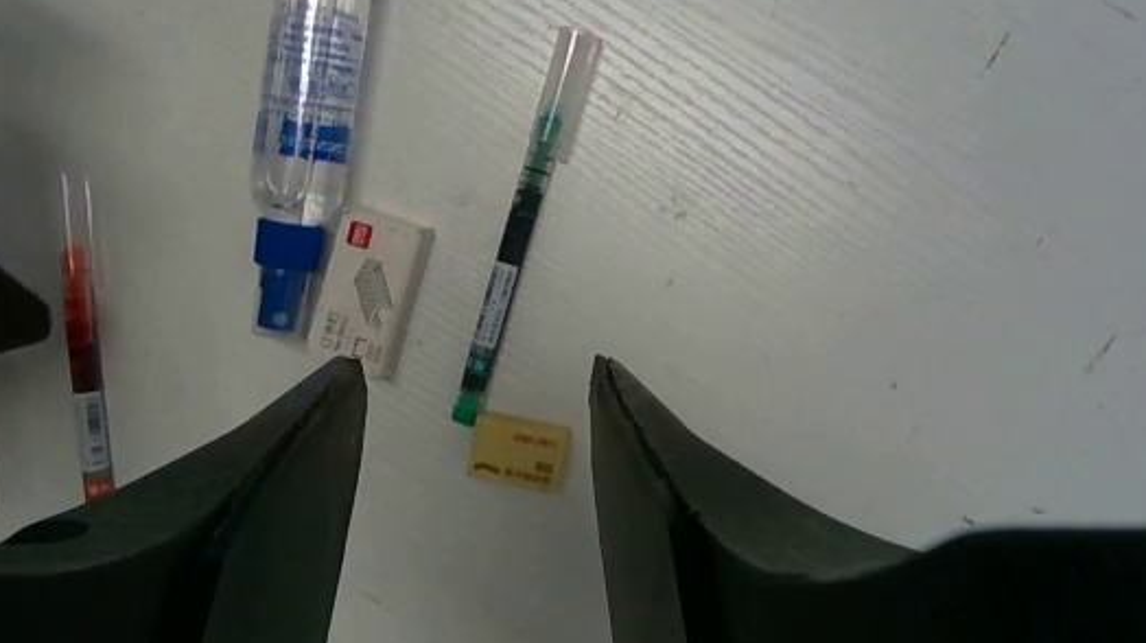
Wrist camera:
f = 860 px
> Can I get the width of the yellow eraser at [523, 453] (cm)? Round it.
Around 2 centimetres across.
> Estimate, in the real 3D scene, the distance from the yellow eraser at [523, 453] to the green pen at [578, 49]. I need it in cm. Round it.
Somewhere around 14 centimetres.
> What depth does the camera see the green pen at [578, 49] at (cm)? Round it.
The camera is 29 centimetres from the green pen at [578, 49].
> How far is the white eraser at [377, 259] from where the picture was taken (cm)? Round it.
I'd say 29 centimetres.
